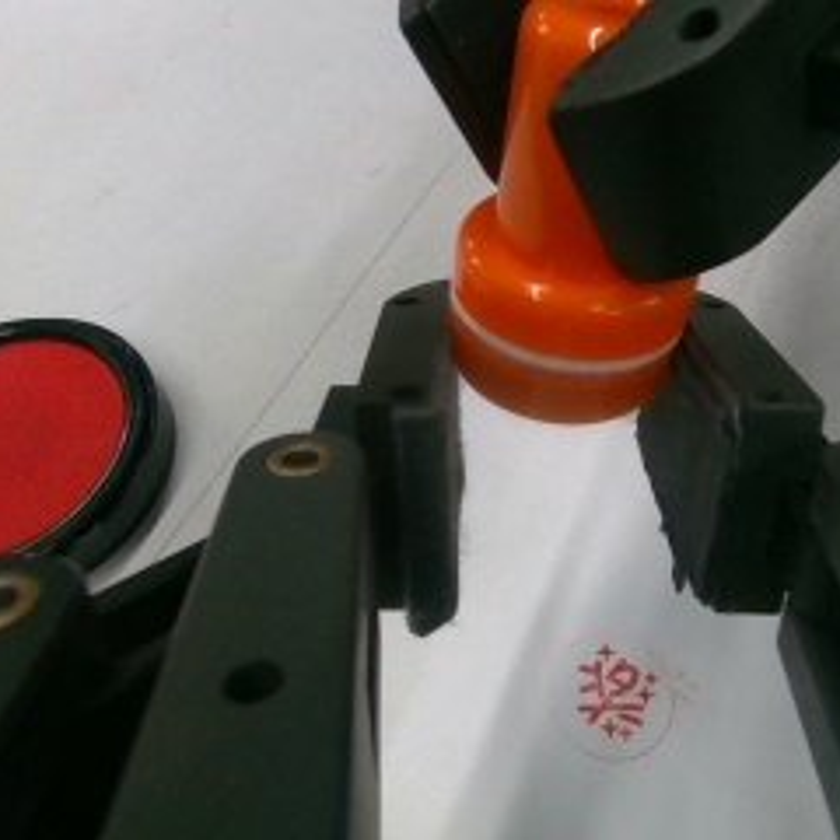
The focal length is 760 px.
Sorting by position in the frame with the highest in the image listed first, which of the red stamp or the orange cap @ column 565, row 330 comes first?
the orange cap
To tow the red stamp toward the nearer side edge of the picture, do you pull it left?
no
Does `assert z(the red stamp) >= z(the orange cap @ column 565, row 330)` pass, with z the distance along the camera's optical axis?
yes
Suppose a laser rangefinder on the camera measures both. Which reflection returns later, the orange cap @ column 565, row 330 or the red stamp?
the red stamp
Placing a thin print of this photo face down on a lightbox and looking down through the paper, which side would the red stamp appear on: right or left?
left
